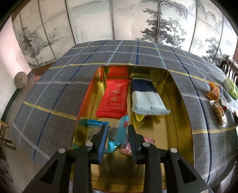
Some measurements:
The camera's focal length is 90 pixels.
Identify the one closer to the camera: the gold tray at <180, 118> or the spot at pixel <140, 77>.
The gold tray at <180, 118>.
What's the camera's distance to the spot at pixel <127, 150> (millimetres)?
120mm.
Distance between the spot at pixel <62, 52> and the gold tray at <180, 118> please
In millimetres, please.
1496mm.
